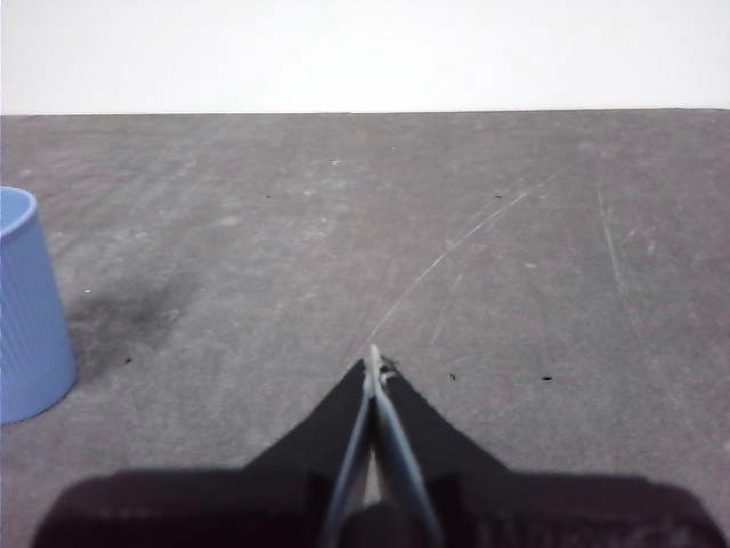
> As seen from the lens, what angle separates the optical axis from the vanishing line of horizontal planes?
34°.
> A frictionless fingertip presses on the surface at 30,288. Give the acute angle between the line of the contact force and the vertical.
86°.
